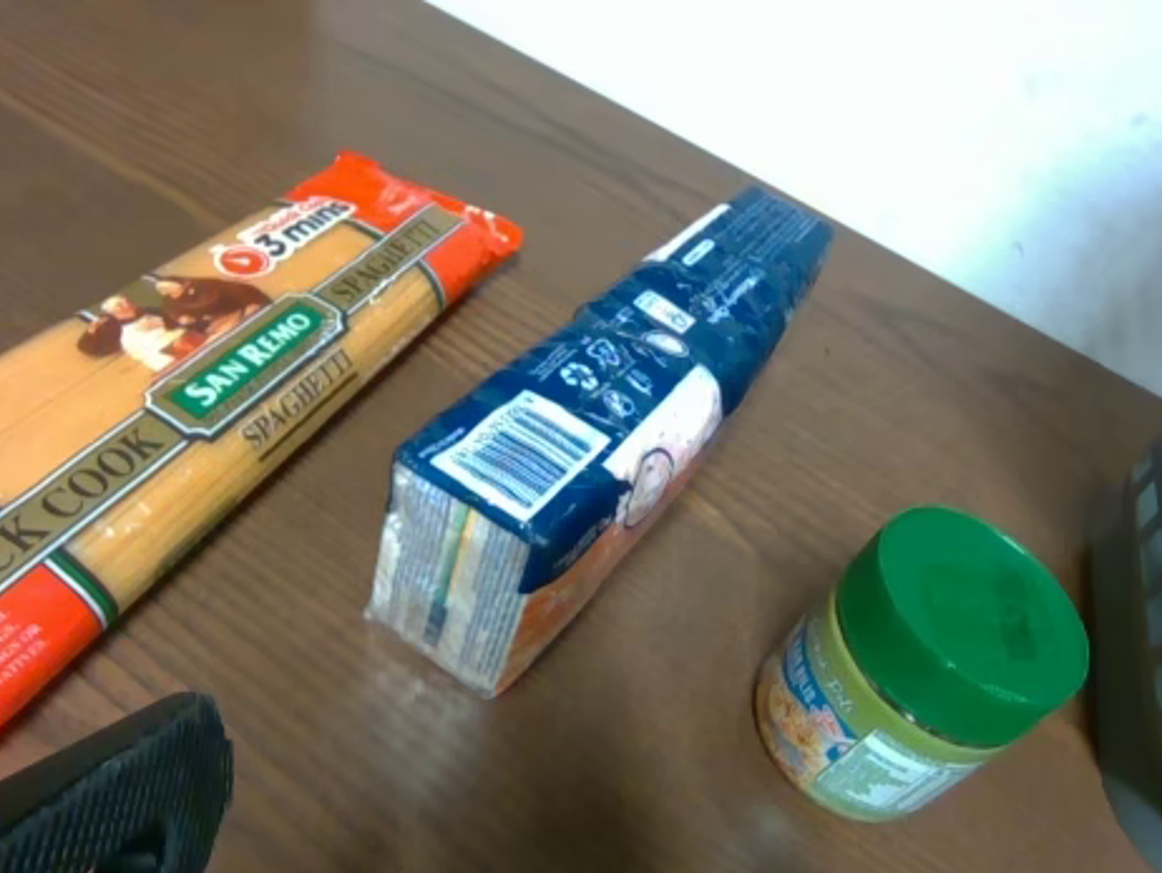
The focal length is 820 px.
Figure out the length of the green-lidded jar. I need it in meters.
0.099
